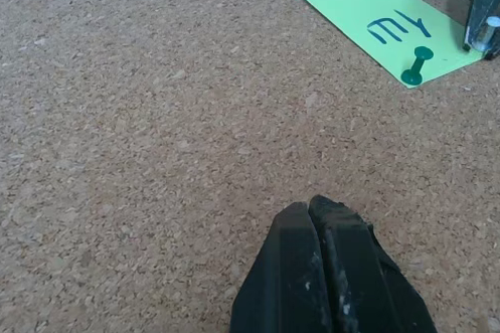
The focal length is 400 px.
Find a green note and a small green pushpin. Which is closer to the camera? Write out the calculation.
Green note: pixel (382, 17), depth ~ 17.2 cm
Small green pushpin: pixel (411, 76), depth ~ 14.6 cm
Depths: 14.6 < 17.2
Closer: small green pushpin
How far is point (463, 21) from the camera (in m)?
0.172
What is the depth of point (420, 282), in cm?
9.6
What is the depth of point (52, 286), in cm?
9.4
